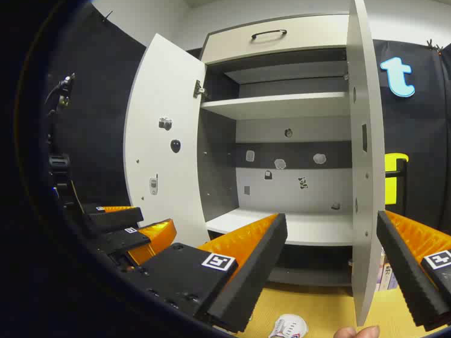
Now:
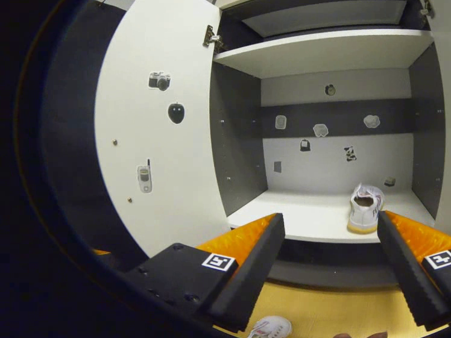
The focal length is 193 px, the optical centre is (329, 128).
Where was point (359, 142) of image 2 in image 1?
[310, 174]
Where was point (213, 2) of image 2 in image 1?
[200, 56]
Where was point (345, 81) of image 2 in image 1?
[300, 126]
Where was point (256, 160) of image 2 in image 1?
[230, 184]
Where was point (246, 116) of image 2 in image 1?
[223, 150]
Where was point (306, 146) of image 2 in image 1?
[269, 175]
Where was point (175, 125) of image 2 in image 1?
[174, 154]
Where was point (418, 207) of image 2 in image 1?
[352, 226]
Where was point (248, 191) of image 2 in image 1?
[222, 207]
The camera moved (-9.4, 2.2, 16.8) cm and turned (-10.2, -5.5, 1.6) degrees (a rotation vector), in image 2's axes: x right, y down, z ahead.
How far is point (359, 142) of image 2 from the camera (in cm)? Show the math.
Match in image 1: (310, 174)
Lens distortion: too large to triangulate
Estimated depth ≈ 60.5 cm
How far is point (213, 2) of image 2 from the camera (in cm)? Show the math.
Match in image 1: (200, 56)
Lens distortion: too large to triangulate
Estimated depth ≈ 33.0 cm
